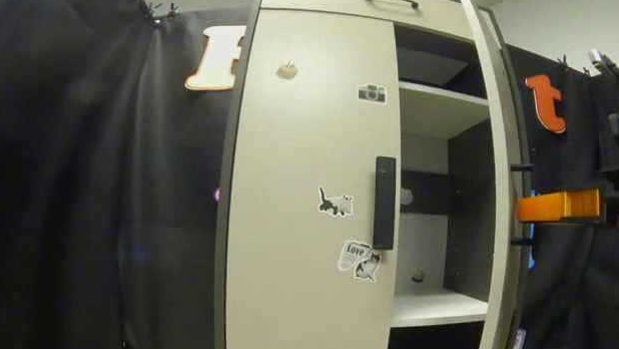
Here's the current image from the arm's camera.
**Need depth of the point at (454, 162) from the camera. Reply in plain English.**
It's 765 millimetres away.

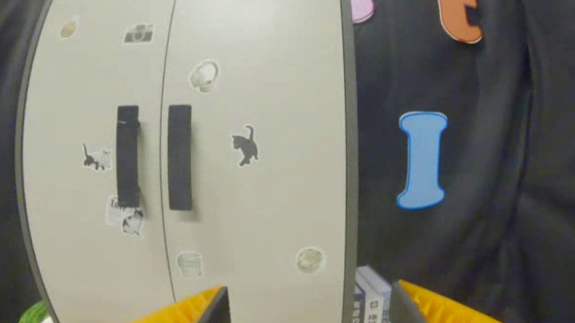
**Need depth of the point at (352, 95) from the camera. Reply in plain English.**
It's 419 millimetres away.

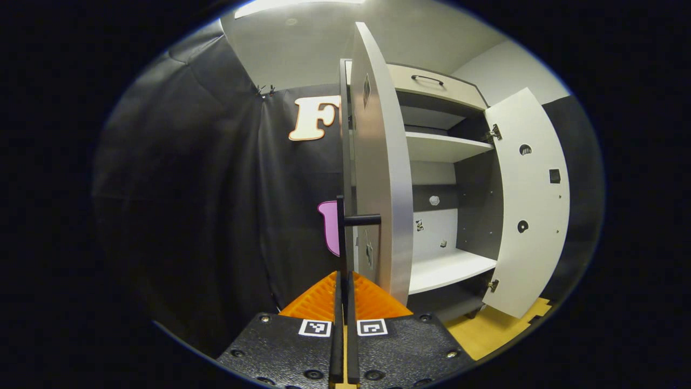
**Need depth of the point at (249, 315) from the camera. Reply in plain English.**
It's 469 millimetres away.

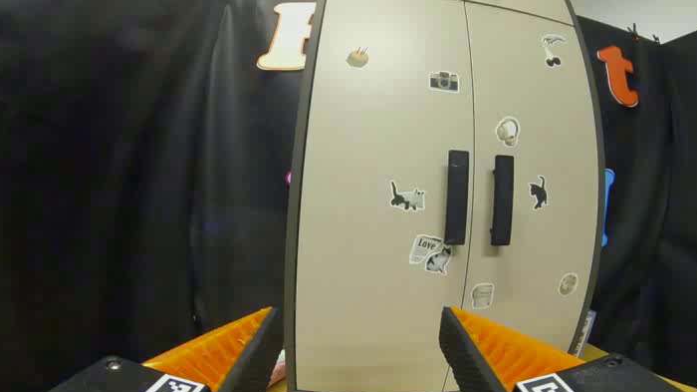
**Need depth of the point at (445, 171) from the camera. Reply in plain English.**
It's 437 millimetres away.

